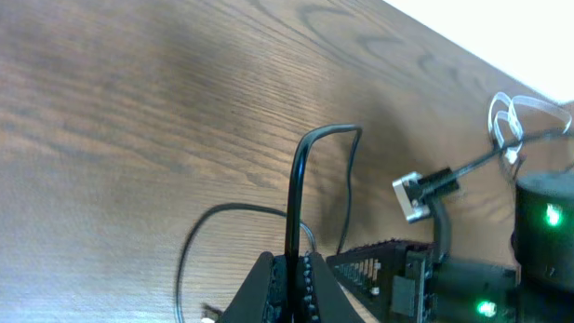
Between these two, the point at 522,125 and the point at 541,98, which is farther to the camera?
the point at 541,98

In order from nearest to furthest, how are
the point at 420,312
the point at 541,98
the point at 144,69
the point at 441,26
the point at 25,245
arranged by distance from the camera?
the point at 420,312, the point at 25,245, the point at 144,69, the point at 441,26, the point at 541,98

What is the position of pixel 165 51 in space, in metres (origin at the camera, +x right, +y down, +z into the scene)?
(-0.126, -0.114, 0.315)

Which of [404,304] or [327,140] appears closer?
[404,304]

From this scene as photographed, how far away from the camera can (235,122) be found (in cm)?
33.7

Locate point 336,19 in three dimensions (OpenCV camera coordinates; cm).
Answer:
(7.3, -21.0, 44.4)

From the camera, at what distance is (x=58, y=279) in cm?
23.9

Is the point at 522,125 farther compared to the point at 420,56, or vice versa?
the point at 522,125

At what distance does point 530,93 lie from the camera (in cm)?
71.7

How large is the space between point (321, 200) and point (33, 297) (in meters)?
0.279

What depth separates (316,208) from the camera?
0.365 m

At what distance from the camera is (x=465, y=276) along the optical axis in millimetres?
213

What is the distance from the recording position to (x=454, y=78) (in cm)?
56.7

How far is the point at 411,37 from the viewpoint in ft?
1.727

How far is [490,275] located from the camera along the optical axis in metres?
0.207

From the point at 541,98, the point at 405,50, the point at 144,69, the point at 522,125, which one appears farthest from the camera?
the point at 541,98

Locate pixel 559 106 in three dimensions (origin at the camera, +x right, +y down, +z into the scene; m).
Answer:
(0.724, -0.146, 0.784)

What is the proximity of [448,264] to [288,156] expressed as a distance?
0.655ft

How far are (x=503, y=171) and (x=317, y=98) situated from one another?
17.48 inches

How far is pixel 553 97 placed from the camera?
0.763 meters

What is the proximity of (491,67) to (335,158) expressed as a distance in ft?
1.643

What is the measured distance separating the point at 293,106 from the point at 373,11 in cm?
24.7

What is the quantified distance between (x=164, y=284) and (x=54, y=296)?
0.080 metres
